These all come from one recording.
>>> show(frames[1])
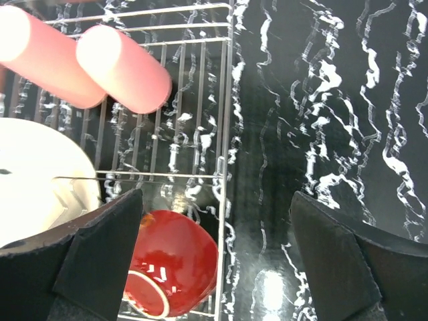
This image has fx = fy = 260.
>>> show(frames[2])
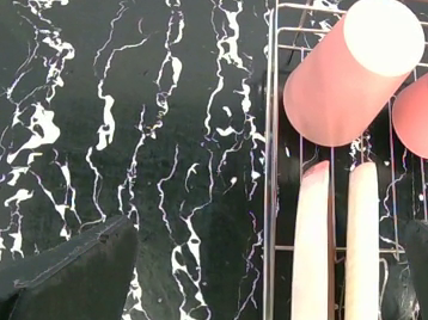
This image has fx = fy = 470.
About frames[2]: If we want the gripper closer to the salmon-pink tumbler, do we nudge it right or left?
right

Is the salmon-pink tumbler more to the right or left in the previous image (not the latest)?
left

